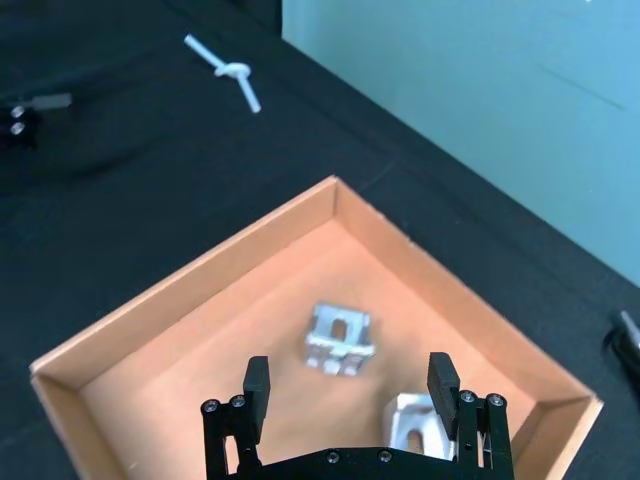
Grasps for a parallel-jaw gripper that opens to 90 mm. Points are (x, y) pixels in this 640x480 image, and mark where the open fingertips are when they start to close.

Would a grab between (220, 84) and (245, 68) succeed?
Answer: Yes

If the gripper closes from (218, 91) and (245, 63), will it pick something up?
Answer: Yes

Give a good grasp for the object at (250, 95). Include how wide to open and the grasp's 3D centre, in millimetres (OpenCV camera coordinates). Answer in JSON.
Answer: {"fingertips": [[214, 87], [256, 70]], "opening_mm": 49, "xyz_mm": [-81, -158, 382]}

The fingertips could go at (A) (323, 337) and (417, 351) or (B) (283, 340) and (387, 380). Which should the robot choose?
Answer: B

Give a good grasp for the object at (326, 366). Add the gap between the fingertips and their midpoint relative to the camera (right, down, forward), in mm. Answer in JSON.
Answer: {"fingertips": [[285, 351], [382, 377]], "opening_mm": 56, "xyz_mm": [8, 70, 224]}

